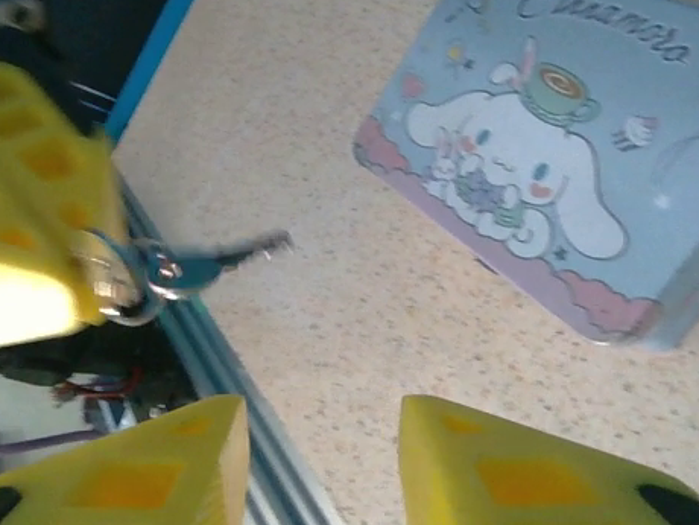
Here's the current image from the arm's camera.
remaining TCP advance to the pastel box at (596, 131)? 162mm
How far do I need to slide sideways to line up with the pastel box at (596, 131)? 113mm to the right
